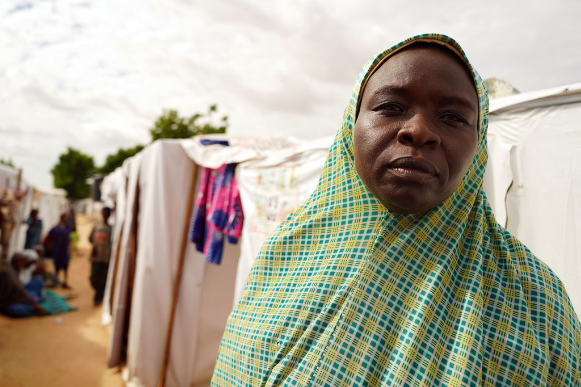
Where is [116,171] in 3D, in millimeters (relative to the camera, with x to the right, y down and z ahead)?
(-4242, -531, 8508)

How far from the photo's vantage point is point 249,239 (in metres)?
2.71

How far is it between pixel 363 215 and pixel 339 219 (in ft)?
0.27

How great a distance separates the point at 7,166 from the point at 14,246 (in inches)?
81.2

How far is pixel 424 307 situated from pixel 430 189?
0.89ft

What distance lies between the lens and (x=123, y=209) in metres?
6.35

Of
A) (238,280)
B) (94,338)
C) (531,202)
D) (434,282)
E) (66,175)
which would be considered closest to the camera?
(434,282)

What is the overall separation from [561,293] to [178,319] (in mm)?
3817

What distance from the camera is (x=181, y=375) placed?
392 centimetres

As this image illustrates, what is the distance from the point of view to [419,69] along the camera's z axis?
0.84m

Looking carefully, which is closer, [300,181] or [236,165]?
[300,181]

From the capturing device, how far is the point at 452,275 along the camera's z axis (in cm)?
86

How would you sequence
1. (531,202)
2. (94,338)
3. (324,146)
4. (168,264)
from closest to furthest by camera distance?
(531,202), (324,146), (168,264), (94,338)

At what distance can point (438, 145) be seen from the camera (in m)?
0.77

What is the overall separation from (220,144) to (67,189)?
132 feet

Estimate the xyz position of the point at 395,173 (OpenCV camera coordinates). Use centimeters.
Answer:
(23, -4, 78)

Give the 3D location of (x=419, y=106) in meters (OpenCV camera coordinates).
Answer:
(0.30, -0.20, 0.82)

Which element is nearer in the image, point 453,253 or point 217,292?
point 453,253

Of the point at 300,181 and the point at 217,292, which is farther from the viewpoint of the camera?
the point at 217,292

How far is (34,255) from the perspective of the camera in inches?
302

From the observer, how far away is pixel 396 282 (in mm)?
863

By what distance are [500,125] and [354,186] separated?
99 centimetres

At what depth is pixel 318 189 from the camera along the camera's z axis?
3.73 feet
